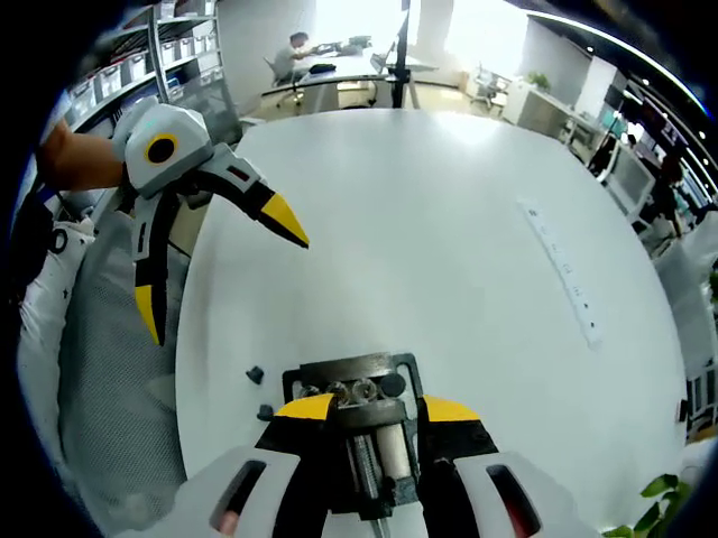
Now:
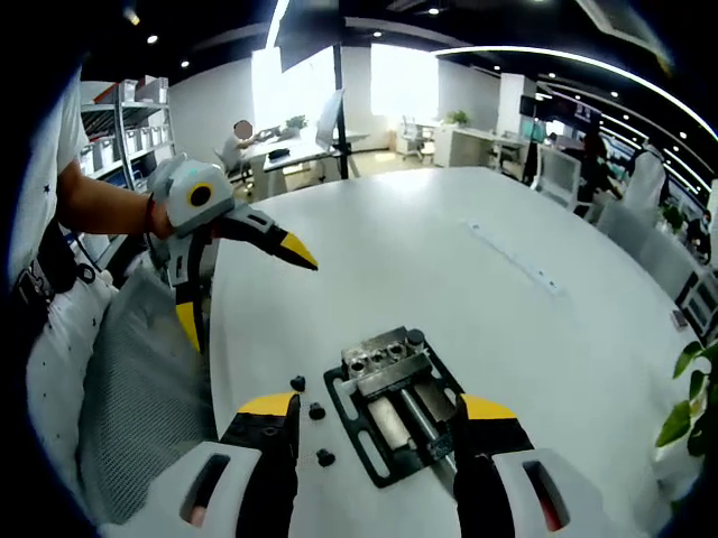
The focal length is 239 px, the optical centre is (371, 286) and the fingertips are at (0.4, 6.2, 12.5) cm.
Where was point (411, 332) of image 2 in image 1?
[389, 378]
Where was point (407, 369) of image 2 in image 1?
[371, 417]
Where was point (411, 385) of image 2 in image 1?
[371, 432]
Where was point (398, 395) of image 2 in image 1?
[352, 439]
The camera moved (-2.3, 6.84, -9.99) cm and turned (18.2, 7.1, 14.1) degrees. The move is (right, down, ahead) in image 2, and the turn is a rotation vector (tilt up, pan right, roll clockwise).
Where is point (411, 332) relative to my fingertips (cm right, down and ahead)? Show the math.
Match in image 1: (389, 378)
Lens distortion: small
Without the rotation = (389, 378) rotated by (-18.2, -7.1, -14.1) degrees = (397, 474)
Shift in y = 474 - 332 = 142 px
Pixels from centre = 474 - 286 = 188 px
Depth = (focal length × move down - pixels from centre × move ahead) / shift = (239 × 6.84 - 188 × (-9.99)) / 142 = (1634.76 - (-1878.12)) / 142 = 3512.88 / 142 = 24.7 cm
Right of the camera ≈ 4.2 cm
Down from the camera ≈ 4.9 cm
Offset = (right, down, depth) - fingertips = (4.2, 4.9, 24.7) - (0.4, 6.2, 12.5) = (3.8, -1.3, 12.2) cm
Is that point where the fingertips would close? no
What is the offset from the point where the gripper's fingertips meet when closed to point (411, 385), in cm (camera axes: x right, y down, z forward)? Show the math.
Match in image 1: (371, 432)
Lens distortion: too large to triangulate
Estimated depth ≈ 22.9 cm
Right of the camera ≈ 4.1 cm
Down from the camera ≈ 10.2 cm
Offset = (right, down, depth) - fingertips = (4.1, 10.2, 22.9) - (0.4, 6.2, 12.5) = (3.7, 4.0, 10.4) cm
Is that point where the fingertips would close? no
